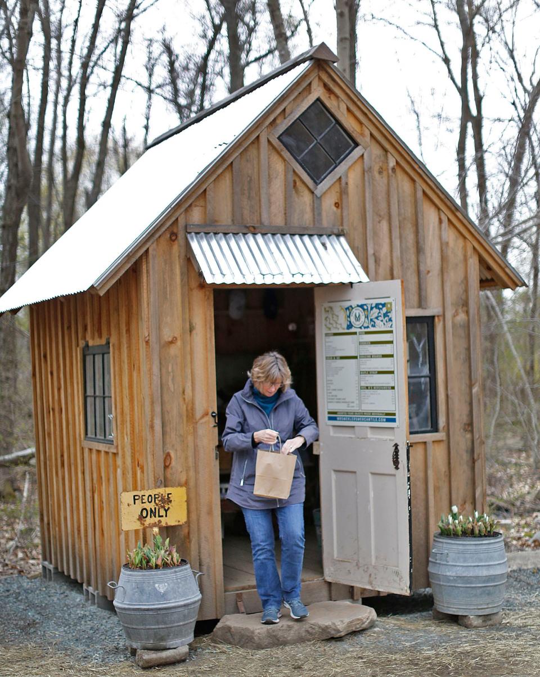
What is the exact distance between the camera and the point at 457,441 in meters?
7.61

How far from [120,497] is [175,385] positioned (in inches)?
34.5

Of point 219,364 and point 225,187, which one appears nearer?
point 225,187

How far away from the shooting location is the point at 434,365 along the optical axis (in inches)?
298

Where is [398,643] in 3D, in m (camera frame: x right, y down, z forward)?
(0.89, 2.12, 6.36)

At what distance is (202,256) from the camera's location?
21.4 feet

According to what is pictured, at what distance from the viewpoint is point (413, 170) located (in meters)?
7.55

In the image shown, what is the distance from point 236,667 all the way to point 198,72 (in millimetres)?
13080

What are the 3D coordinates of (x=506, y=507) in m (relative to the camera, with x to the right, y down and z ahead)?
(3.21, 2.29, 12.42)

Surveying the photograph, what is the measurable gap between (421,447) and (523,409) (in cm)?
732

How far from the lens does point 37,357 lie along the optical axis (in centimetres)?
938

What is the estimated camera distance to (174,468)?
21.5 feet

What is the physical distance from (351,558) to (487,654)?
1.29 metres

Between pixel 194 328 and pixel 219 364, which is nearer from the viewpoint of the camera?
pixel 194 328

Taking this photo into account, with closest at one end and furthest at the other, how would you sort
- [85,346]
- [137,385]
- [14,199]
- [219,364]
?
[137,385] < [85,346] < [219,364] < [14,199]

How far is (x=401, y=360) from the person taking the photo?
663 centimetres

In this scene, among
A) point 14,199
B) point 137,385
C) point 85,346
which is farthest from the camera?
point 14,199

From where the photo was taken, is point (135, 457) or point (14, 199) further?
point (14, 199)

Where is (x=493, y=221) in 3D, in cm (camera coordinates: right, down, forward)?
(321, -168, 1313)

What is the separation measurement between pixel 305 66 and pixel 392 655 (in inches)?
175

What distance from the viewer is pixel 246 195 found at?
701cm

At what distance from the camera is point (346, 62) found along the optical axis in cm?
1208

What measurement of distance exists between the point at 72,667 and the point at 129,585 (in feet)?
2.16
